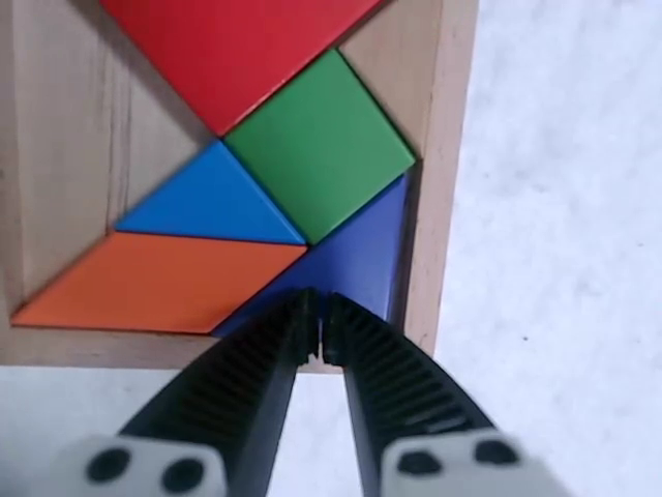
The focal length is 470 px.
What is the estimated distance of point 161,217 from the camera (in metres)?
0.114

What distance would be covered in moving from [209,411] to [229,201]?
0.166ft

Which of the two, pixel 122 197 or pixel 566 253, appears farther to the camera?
pixel 566 253

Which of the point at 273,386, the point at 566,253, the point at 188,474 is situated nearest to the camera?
the point at 188,474

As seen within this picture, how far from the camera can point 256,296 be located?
12.2cm

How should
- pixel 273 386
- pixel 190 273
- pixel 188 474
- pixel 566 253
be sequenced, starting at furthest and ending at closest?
1. pixel 566 253
2. pixel 190 273
3. pixel 273 386
4. pixel 188 474

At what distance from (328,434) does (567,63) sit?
127 millimetres

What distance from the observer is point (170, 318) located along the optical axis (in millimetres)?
120

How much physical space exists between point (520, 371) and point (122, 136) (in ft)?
0.430

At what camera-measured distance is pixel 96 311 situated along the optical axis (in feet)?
0.384

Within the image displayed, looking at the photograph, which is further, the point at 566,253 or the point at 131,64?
the point at 566,253

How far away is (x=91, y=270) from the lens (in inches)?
4.53

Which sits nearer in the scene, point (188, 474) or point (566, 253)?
point (188, 474)

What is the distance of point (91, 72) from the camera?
0.379 ft

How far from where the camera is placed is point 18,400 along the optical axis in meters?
0.126

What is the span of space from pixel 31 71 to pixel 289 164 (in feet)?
0.219

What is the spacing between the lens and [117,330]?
11.9cm

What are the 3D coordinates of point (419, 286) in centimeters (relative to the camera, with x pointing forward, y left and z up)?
(12.6, -2.1, -1.0)

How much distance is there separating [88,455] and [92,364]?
0.172 feet

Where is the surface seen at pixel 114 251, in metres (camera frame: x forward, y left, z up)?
(0.115, 0.056, -0.001)

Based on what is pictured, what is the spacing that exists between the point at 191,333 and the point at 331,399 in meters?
0.045

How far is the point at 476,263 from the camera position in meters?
0.138

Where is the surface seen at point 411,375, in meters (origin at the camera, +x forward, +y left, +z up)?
(0.098, -0.015, -0.026)
